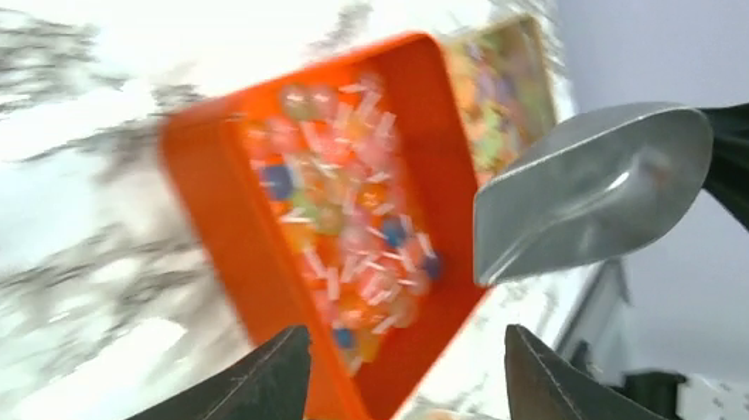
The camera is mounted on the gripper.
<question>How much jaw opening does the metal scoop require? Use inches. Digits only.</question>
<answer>2.9</answer>
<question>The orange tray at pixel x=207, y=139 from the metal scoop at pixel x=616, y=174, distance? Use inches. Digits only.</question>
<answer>7.6</answer>
